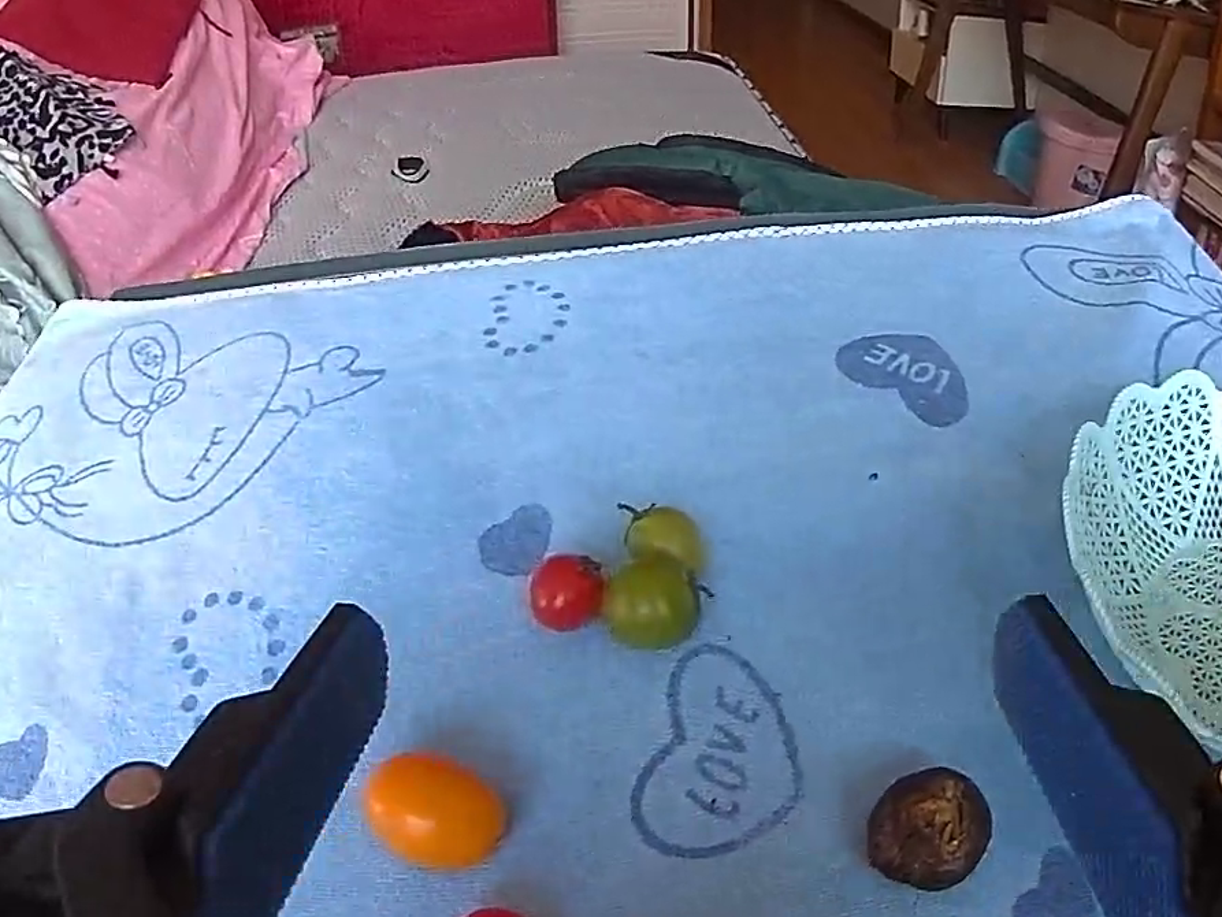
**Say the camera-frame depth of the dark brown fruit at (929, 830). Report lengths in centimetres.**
22.2 centimetres

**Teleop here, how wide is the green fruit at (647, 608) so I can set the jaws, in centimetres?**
3.3 centimetres

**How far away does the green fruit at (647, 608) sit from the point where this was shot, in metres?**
0.286 metres

